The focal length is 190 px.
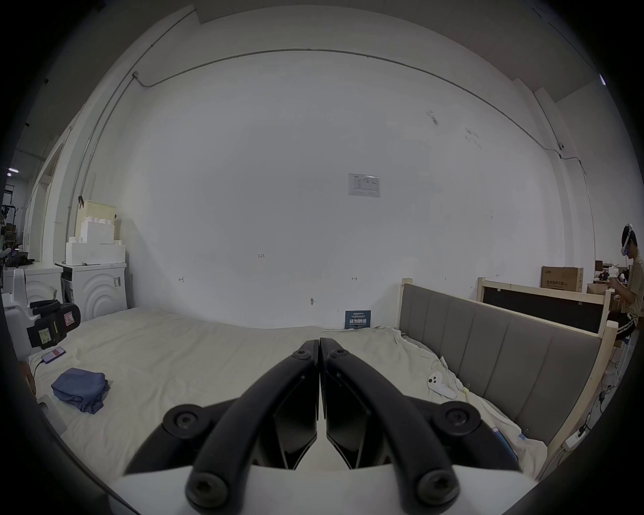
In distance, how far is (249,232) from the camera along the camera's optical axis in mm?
1191

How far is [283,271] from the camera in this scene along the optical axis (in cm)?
120.9

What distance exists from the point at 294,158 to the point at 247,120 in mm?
550

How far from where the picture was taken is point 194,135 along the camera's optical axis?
1.14m

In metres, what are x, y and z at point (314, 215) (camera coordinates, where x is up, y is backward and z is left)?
(0.280, -1.222, 0.051)

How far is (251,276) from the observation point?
1.19m

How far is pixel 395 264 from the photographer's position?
1259mm

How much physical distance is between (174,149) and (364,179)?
63.30 inches

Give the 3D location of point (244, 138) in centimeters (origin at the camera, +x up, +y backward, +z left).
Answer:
(89.6, -117.3, 58.7)

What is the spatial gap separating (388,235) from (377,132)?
32.71 inches

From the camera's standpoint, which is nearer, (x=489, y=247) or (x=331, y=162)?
(x=331, y=162)

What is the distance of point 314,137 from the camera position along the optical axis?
1.21 m

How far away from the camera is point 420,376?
22.63 inches

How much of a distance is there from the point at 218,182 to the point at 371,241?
116.4 cm

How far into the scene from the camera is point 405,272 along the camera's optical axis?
1264 millimetres

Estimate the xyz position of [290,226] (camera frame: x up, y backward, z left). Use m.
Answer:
(0.205, -1.211, 0.209)

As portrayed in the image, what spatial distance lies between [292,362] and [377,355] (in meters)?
0.86

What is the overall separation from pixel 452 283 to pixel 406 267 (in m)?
0.46

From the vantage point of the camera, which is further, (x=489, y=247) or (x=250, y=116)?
(x=489, y=247)

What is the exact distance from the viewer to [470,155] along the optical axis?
130.2 centimetres
